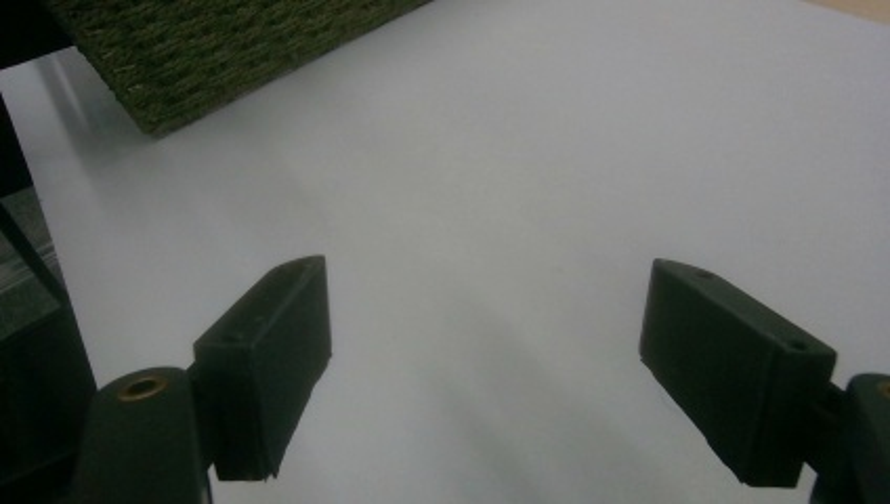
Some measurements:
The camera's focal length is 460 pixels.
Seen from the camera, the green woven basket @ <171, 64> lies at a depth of 29 centimetres.
